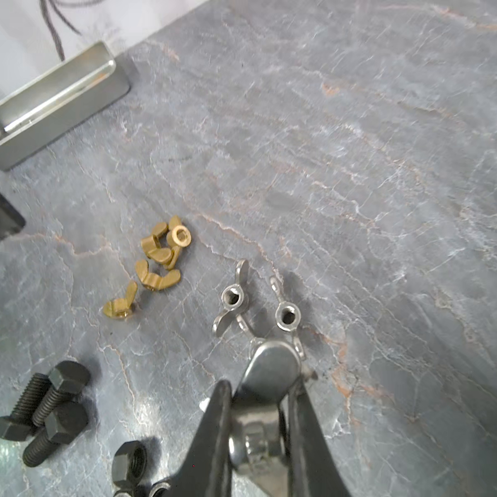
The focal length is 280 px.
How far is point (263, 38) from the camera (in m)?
0.349
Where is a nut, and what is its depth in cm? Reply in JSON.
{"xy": [130, 458], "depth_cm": 17.6}
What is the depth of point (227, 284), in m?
0.228
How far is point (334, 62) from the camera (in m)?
0.303
